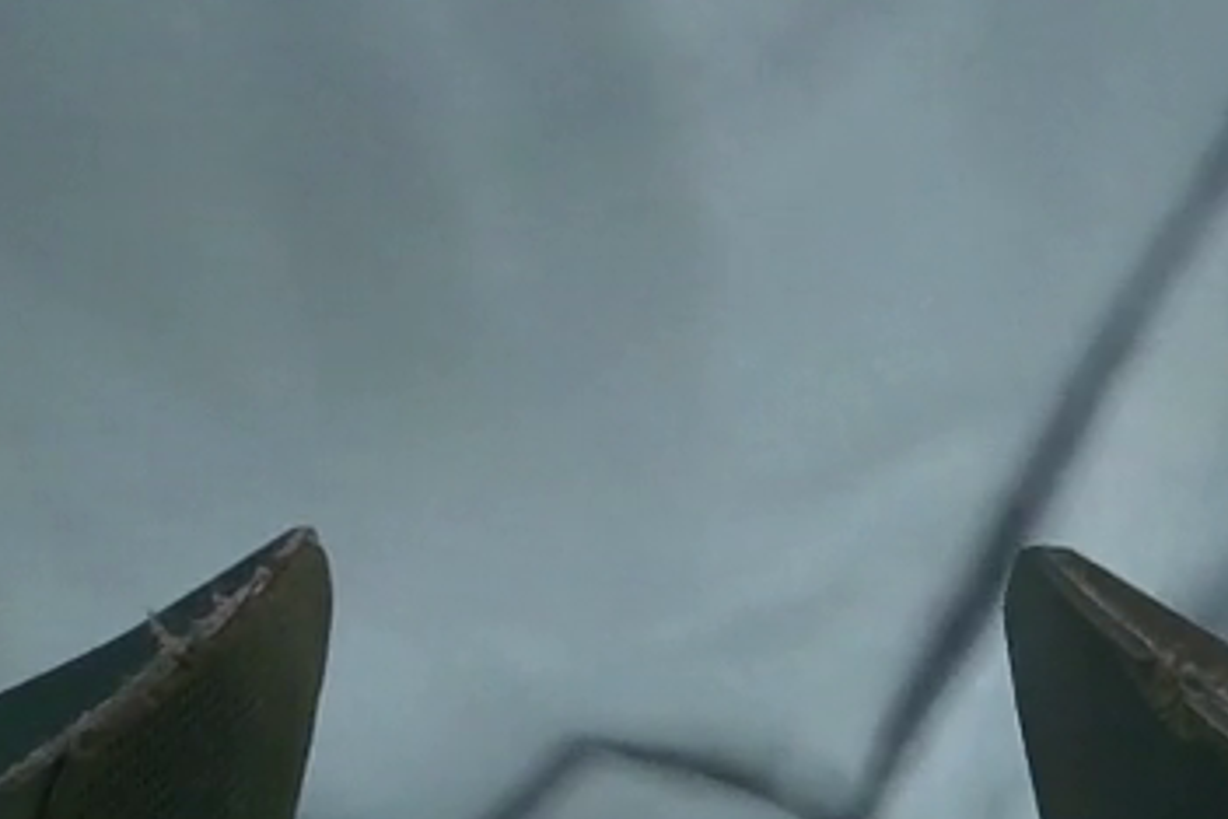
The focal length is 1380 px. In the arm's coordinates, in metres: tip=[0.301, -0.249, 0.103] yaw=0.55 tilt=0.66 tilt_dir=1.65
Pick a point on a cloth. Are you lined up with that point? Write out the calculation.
Cloth: at (540, 78)
Where the gripper would land if lowered straight down: (506, 363)
Offset right in the image ≈ 0.007 m
Offset up in the image ≈ 0.046 m
Image right, in the arm's axes = (cos(yaw), sin(yaw)) = (cos(0.55), sin(0.55)) = (0.853, 0.523)
Image up, in the arm's axes = (-sin(yaw), cos(yaw)) = (-0.523, 0.853)
Move = offset right × image right + offset up × image up = 0.007 × (0.853, 0.523) + 0.046 × (-0.523, 0.853) = (-0.018, 0.043) m
Goal = tip + move = (0.301, -0.249) + (-0.018, 0.043) = (0.283, -0.206) m
Length of the move = √((-0.018)² + 0.043²) = 0.047 m
Lined up (within 0.02 m)? 0.047 ≥ 0.02, so no
